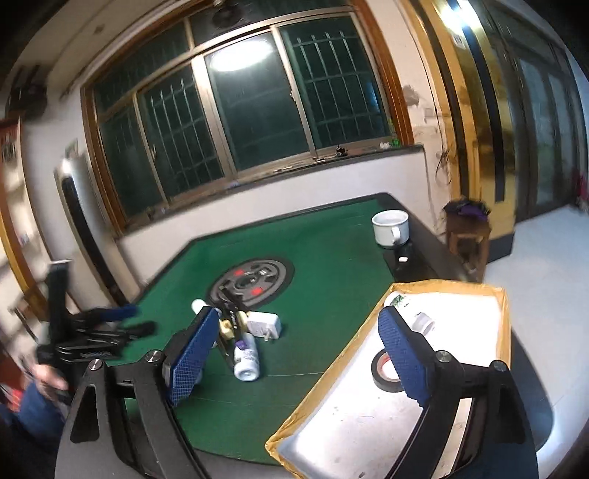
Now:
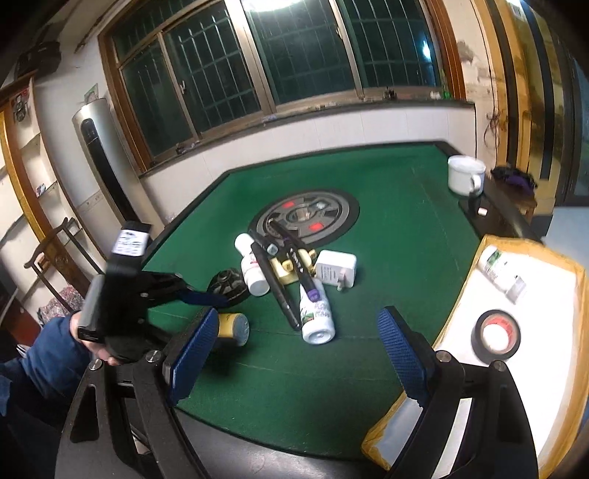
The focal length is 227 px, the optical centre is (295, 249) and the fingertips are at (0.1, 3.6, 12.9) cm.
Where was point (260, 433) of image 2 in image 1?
[207, 445]
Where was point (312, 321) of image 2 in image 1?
[239, 363]
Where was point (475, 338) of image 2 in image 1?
[372, 372]
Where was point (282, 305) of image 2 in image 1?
[223, 353]
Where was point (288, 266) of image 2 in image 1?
[227, 324]
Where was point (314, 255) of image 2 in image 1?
[248, 315]
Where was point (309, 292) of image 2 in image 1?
[237, 342]
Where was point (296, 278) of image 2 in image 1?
[233, 333]
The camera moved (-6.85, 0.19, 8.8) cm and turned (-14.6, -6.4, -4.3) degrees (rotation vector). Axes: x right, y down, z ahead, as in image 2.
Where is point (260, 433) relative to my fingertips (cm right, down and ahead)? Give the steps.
Match in image 1: (207, 445)
Lens distortion: too large to triangulate
Depth ≈ 16.8 cm
Right of the camera ≈ -3.5 cm
Down from the camera ≈ 18.2 cm
Offset = (right, down, depth) - fingertips = (-3.5, 18.2, 16.8) - (0.1, 3.6, 12.9) = (-3.6, 14.6, 3.9) cm
Would closing now pinch that exact spot? no
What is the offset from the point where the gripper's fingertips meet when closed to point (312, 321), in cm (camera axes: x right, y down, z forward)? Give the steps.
Match in image 1: (239, 363)
Lens distortion: too large to triangulate
Depth ≈ 22.4 cm
Right of the camera ≈ 1.7 cm
Down from the camera ≈ 7.4 cm
Offset = (right, down, depth) - fingertips = (1.7, 7.4, 22.4) - (0.1, 3.6, 12.9) = (1.6, 3.8, 9.5) cm
Would closing now pinch that exact spot? no
